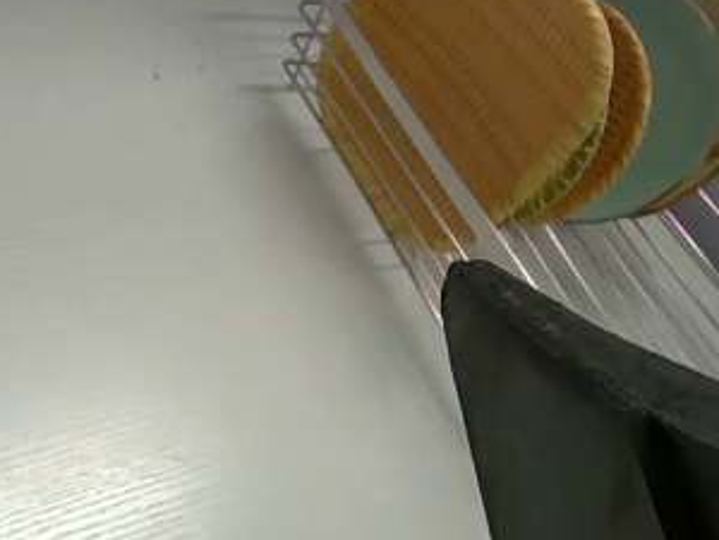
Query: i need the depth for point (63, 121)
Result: Approximately 58 centimetres.
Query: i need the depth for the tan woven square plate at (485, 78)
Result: Approximately 57 centimetres.
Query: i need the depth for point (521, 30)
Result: Approximately 55 centimetres.
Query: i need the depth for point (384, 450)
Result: Approximately 56 centimetres.
